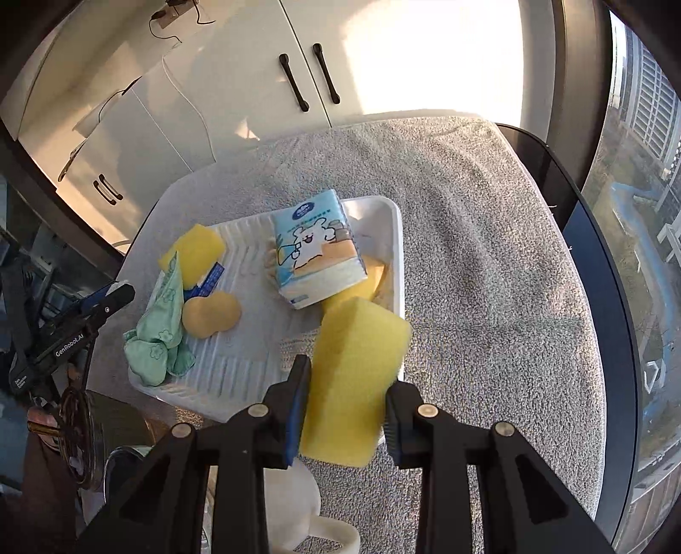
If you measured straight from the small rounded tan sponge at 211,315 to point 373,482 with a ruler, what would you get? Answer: The small rounded tan sponge at 211,315 and point 373,482 sit about 7.3 inches from each other.
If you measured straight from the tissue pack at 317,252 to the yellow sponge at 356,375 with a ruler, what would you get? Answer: The tissue pack at 317,252 and the yellow sponge at 356,375 sit about 3.2 inches from each other.
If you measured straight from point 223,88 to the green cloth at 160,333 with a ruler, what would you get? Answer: Point 223,88 and the green cloth at 160,333 sit about 18.5 inches from each other.
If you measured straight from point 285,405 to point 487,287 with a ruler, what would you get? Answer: Point 285,405 and point 487,287 sit about 6.6 inches from each other.
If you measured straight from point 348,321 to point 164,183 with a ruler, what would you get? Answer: Point 348,321 and point 164,183 sit about 30.1 inches from each other.
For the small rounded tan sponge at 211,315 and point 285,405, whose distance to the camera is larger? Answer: Of the two, the small rounded tan sponge at 211,315 and point 285,405, the farther is the small rounded tan sponge at 211,315.
